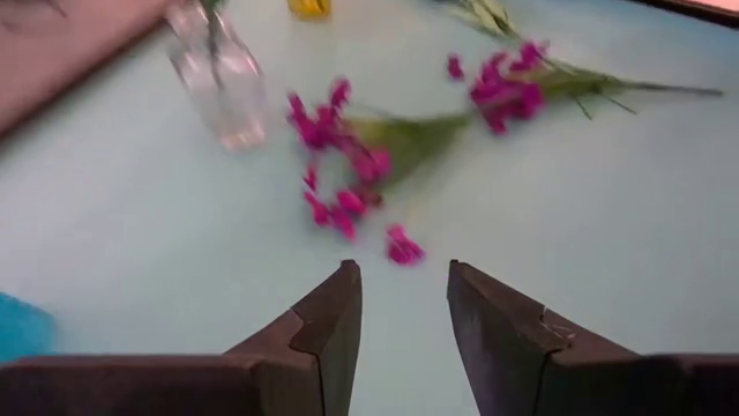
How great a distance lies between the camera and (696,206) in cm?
37.4

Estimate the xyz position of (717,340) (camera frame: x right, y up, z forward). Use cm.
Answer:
(28.4, -10.6, 30.5)

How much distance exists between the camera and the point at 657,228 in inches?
14.14

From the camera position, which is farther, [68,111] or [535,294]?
[68,111]

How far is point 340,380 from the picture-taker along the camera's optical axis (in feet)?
0.242

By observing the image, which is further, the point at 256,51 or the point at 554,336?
the point at 256,51

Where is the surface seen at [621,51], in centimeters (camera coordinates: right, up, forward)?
(33.8, 21.7, 50.2)

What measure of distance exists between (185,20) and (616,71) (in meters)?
0.501

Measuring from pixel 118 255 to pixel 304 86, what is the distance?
0.265m

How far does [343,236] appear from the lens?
1.127ft

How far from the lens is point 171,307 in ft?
0.996

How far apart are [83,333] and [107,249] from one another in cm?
7.3

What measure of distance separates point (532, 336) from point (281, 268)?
11.20 inches

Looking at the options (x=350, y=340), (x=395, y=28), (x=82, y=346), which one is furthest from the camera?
(x=395, y=28)

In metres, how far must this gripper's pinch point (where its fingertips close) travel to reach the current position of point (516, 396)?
0.048

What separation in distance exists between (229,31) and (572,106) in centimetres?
38.3

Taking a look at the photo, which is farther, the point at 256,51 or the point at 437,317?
the point at 256,51

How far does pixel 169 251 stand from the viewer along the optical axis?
330 mm

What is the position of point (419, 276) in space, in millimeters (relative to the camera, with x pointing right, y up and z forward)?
(41, -57, 326)

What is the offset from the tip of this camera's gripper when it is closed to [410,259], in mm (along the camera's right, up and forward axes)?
(23, -23, 218)

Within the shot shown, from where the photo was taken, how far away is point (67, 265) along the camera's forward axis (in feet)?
1.047

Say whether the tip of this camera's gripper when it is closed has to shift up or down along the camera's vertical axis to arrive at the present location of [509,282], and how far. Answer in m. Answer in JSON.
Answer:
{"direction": "down", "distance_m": 0.043}

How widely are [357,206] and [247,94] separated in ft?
0.467

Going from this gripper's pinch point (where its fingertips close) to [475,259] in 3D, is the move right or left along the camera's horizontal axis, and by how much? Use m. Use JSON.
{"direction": "right", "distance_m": 0.082}

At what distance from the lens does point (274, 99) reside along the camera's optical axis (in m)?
0.433

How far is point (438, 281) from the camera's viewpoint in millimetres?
324

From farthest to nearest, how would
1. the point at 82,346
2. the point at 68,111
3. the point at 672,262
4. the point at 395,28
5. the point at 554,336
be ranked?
the point at 395,28 → the point at 68,111 → the point at 672,262 → the point at 82,346 → the point at 554,336
